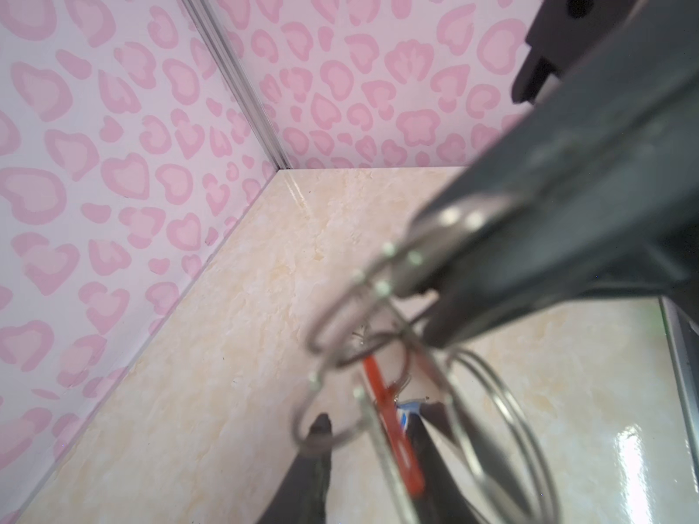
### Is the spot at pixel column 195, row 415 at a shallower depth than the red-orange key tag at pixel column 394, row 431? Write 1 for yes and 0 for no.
0

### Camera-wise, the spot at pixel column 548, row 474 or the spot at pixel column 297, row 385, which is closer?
The spot at pixel column 548, row 474

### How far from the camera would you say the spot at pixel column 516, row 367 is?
319 millimetres

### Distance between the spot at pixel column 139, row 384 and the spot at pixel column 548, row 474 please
557 millimetres

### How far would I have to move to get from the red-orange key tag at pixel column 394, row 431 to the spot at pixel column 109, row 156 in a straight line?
603 millimetres

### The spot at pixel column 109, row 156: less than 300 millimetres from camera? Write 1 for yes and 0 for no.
0

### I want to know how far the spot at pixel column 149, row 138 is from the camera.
533 millimetres

